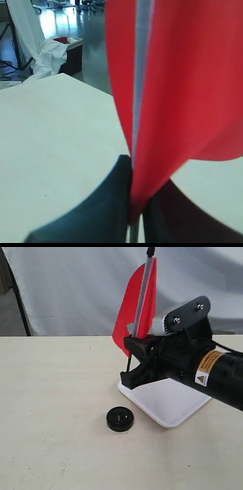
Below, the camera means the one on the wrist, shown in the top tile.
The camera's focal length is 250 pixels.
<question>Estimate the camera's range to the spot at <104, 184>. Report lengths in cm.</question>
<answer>Approx. 9.2 centimeters.</answer>
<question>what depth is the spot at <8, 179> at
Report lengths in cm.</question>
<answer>Approx. 45.9 centimeters.</answer>
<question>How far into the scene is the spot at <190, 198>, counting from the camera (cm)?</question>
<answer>Approx. 42.5 centimeters.</answer>
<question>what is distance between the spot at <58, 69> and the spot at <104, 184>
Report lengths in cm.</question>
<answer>Approx. 296.6 centimeters.</answer>
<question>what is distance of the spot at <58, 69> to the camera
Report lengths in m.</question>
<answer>Approx. 2.901 meters.</answer>
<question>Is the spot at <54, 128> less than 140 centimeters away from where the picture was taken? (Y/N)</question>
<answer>Y.</answer>
